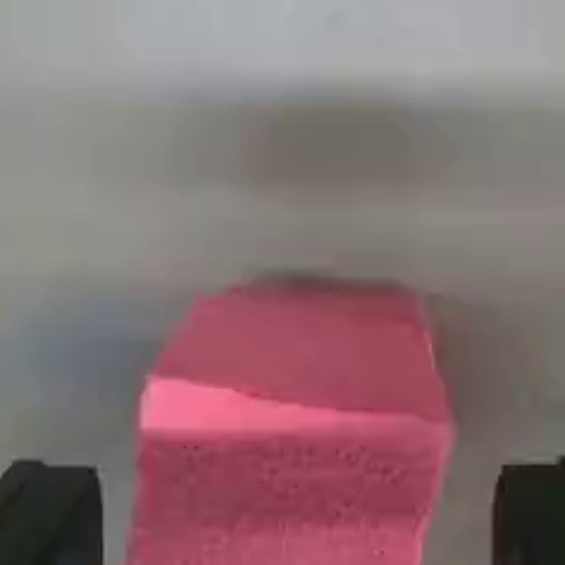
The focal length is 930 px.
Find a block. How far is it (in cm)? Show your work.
Location: (294, 418)
Opposite edges: (138, 456), (432, 502)
Size in pixels = √((432 - 138)² + (502 - 456)²) = 298 px
Physical size ≈ 5.6 cm
Distance = focal length × physical size / size in pixels = 930 × 5.6 / 298 = 17.5 cm
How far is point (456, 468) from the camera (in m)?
0.301
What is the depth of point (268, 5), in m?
0.281
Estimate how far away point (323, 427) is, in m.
0.172
